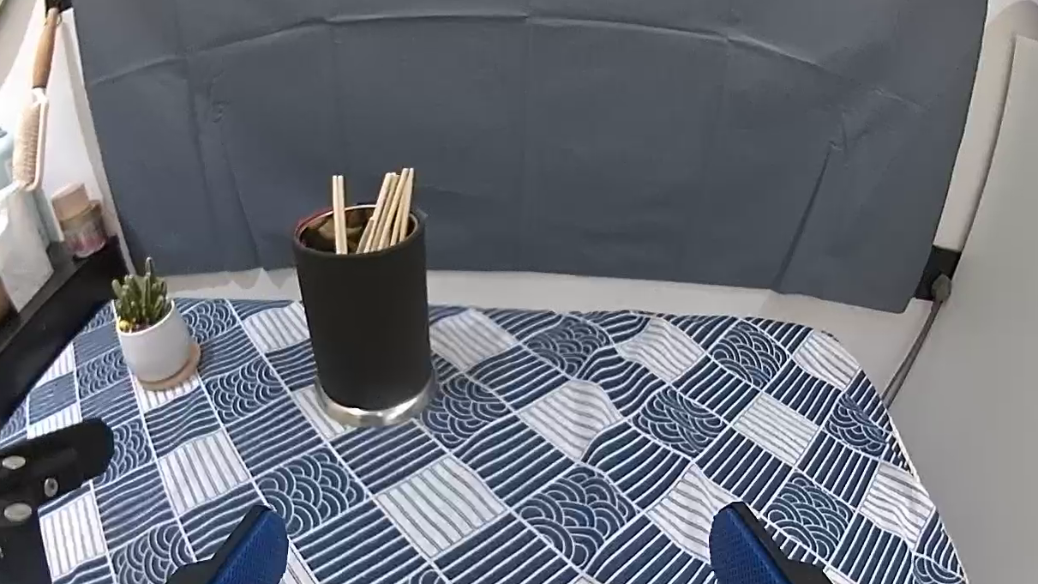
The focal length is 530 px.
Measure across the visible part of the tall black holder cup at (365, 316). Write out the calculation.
Physical size ≈ 9.8 cm
Opposite edges: (307, 320), (426, 313)
Size in pixels = sqrt((426 - 307)^2 + (320 - 313)^2) = 119 px
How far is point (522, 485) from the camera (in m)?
0.41
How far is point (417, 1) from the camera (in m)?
0.44
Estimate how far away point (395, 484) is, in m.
0.40
